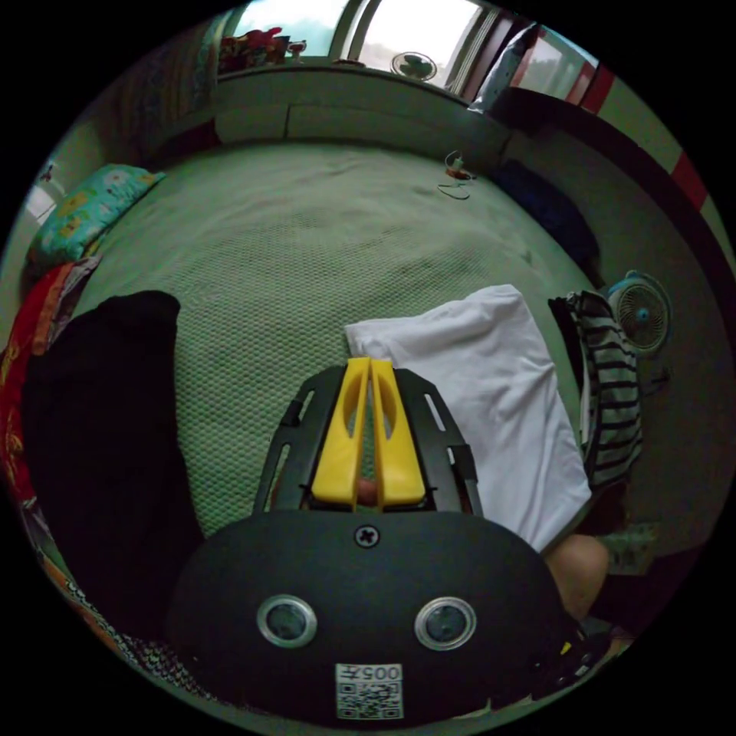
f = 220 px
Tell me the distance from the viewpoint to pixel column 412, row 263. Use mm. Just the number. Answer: 367
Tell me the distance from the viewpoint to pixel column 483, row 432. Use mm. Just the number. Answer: 255
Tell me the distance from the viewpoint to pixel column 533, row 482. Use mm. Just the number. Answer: 241
